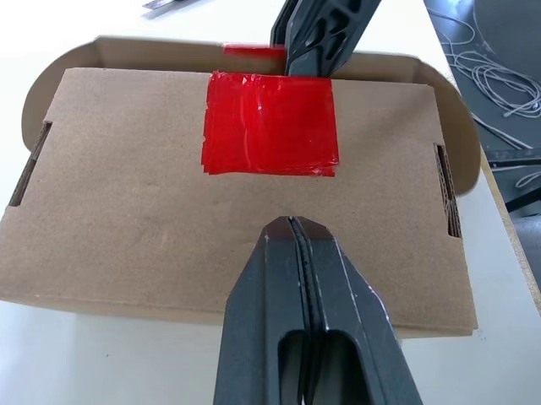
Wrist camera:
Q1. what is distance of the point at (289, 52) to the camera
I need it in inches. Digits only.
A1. 4.6

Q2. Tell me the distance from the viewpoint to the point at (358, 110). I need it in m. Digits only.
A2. 0.124

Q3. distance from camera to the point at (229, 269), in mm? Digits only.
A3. 96

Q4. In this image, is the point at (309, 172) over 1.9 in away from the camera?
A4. Yes.

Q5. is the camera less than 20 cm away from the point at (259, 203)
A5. Yes.

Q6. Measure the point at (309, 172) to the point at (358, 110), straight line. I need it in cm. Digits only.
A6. 3.3

